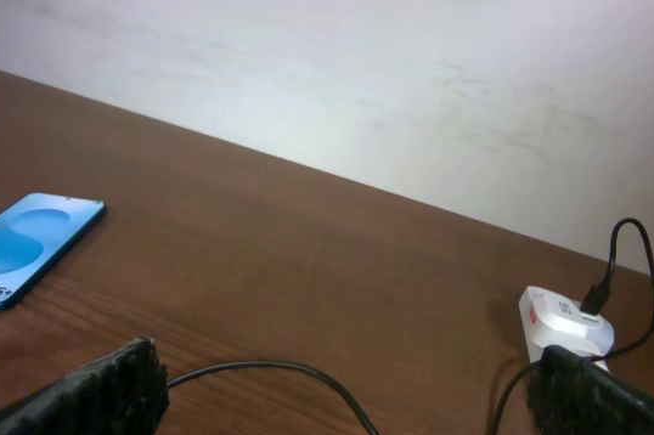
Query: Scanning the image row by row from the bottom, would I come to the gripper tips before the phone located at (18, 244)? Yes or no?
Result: Yes.
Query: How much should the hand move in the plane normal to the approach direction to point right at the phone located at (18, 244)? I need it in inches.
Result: In the gripper frame, pointing the fingers straight at the phone located at (18, 244) calls for a shift of 11.2 inches to the left and 3.4 inches down.
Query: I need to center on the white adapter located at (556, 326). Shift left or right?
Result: I'm going with right.
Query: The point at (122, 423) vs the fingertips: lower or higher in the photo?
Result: In the photo, the point at (122, 423) appears lower than the fingertips.
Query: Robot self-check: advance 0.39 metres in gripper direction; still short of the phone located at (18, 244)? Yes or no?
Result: no
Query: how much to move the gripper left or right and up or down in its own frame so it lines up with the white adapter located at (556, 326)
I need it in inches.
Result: You'd move 6.9 inches to the right and 6.0 inches down.
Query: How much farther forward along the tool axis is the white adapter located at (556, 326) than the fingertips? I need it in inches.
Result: It's 7.8 inches.
